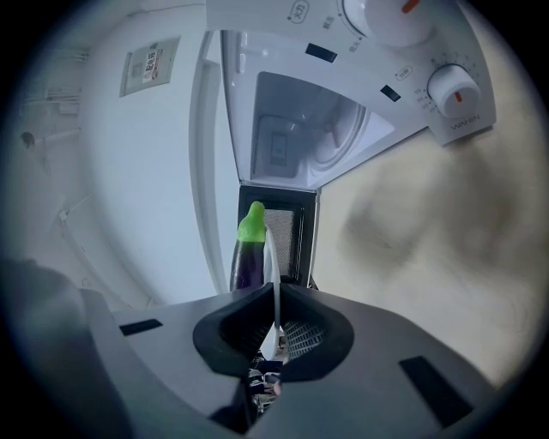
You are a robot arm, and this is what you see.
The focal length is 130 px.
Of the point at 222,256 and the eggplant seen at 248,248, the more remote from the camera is the point at 222,256.
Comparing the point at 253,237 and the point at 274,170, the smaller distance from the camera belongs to the point at 253,237.
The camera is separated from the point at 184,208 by one hundred five centimetres.
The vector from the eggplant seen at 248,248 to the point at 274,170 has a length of thirty-one centimetres.
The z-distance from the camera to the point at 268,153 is thirty-eight centimetres.
